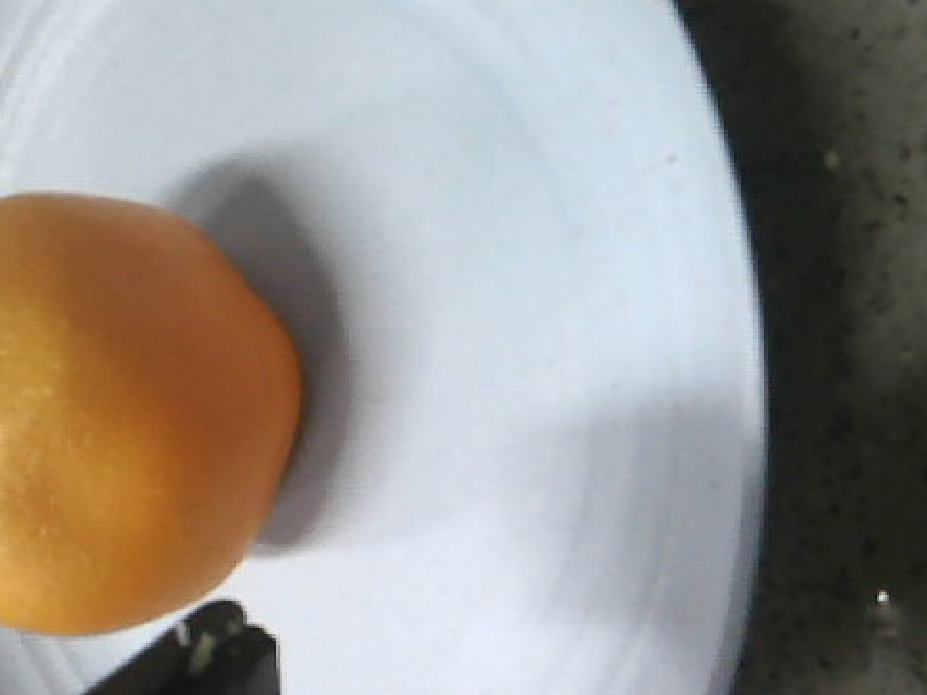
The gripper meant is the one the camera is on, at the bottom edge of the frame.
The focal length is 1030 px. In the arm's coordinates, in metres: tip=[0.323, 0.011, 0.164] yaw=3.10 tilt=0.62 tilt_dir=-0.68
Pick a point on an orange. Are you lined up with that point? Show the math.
Orange: pixel (114, 379)
Spot straight below the gripper: (703, 621)
Error right in the picture ~ -0.088 m
Error up in the picture ~ 0.035 m
Picture right, in the arm's axes = (cos(yaw), sin(yaw)) = (cos(3.10), sin(3.10)) = (-0.999, 0.042)
Picture up, in the arm's axes = (-sin(yaw), cos(yaw)) = (-0.042, -0.999)
Move = error right * picture right + error up * picture up = -0.088 * (-0.999, 0.042) + 0.035 * (-0.042, -0.999) = (0.086, -0.039) m
Goal = tip + move = (0.323, 0.011) + (0.086, -0.039) = (0.409, -0.028) m
Distance to move = sqrt(0.086**2 + (-0.039)**2) = 0.094 m
Lined up (within 0.02 m)? 0.094 >= 0.02, so no
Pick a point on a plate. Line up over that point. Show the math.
Plate: pixel (434, 118)
Spot straight below the gripper: (703, 621)
Error right in the picture ~ -0.059 m
Error up in the picture ~ 0.081 m
Picture right, in the arm's axes = (cos(yaw), sin(yaw)) = (cos(3.10), sin(3.10)) = (-0.999, 0.042)
Picture up, in the arm's axes = (-sin(yaw), cos(yaw)) = (-0.042, -0.999)
Move = error right * picture right + error up * picture up = -0.059 * (-0.999, 0.042) + 0.081 * (-0.042, -0.999) = (0.056, -0.083) m
Goal = tip + move = (0.323, 0.011) + (0.056, -0.083) = (0.379, -0.072) m
Distance to move = sqrt(0.056**2 + (-0.083)**2) = 0.100 m
Lined up before moving (within 0.02 m)? 0.100 >= 0.02, so no
